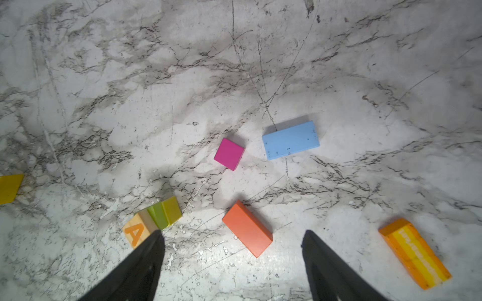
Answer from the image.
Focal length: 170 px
Treating the picture as a map oriented with south at the top, which is further south: the orange slab at (246,227) or the magenta cube at (230,151)? the magenta cube
For someone facing the camera, would it be right to tell them the orange slab at (246,227) is on their left compared to the orange-and-yellow lettered block at (139,227)? yes
A stop to keep the orange-edged yellow block at (429,273) from being dragged toward the gripper should go on which side of the orange-edged yellow block at (429,273), left or right, in the camera's view? left
When the blue slab at (295,139) and the orange-edged yellow block at (429,273) are slid together sideways, which edge of the orange-edged yellow block at (429,273) makes contact, right or left? left
